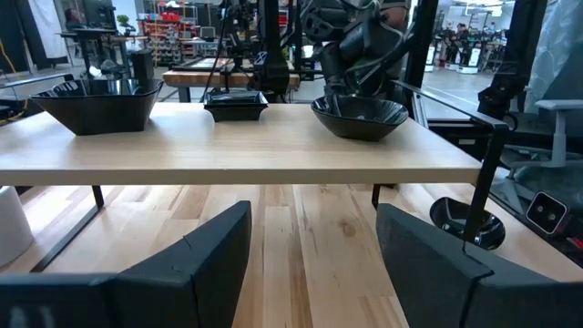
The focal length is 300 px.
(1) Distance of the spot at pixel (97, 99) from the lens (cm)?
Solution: 25.2 cm
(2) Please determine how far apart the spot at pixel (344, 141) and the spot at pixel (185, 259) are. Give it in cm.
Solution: 22.1 cm
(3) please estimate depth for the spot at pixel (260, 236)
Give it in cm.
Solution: 38.4 cm
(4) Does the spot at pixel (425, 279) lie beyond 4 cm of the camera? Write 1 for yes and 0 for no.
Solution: 1
